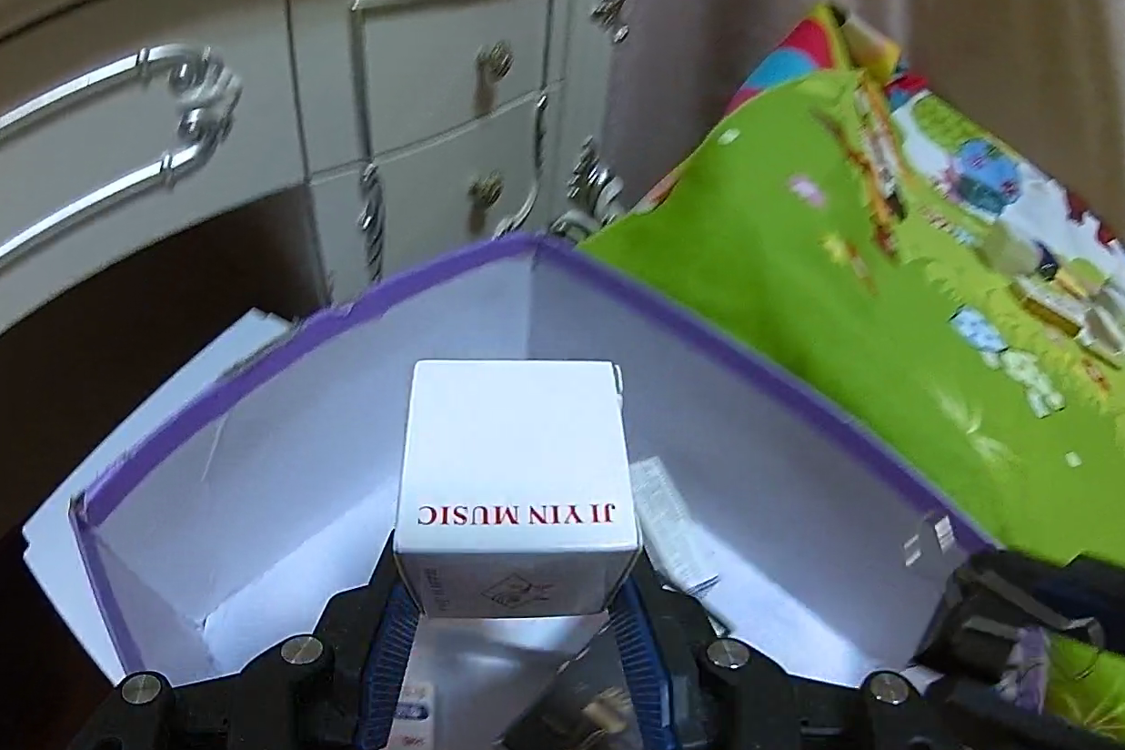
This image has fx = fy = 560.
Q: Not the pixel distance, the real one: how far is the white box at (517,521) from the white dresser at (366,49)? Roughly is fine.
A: about 31 centimeters
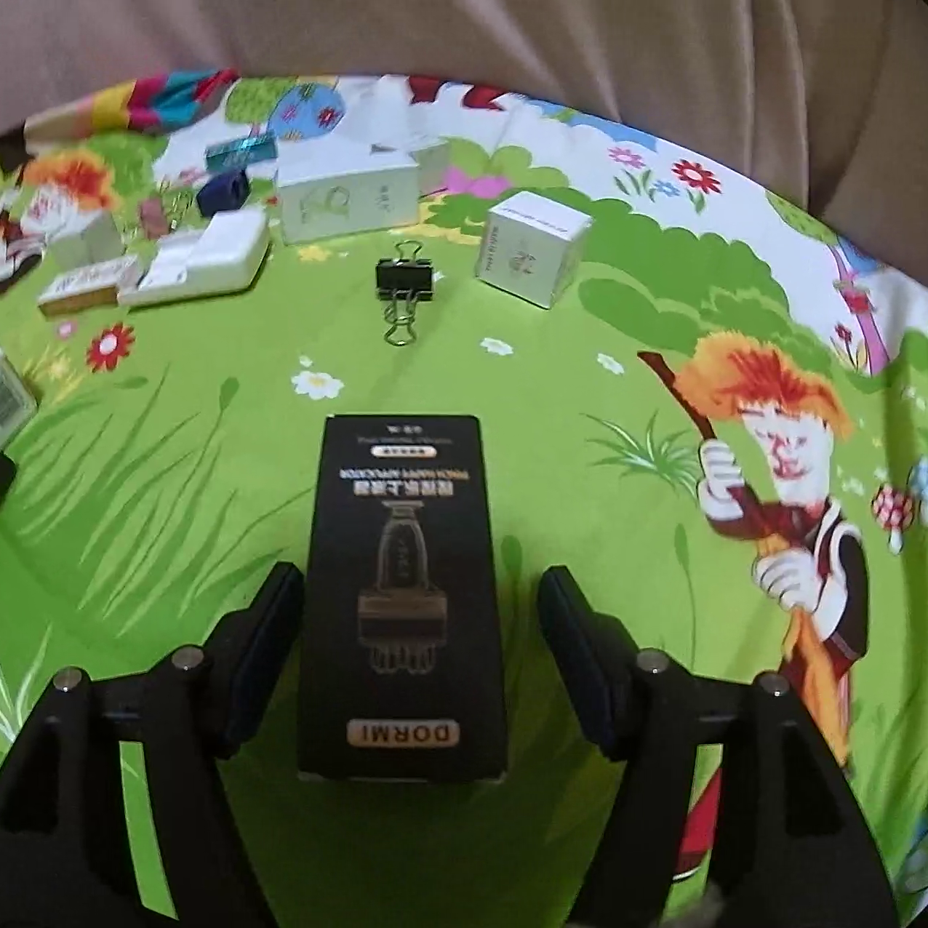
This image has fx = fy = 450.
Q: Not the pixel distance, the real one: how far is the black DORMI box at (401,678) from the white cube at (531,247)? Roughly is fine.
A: about 18 centimeters
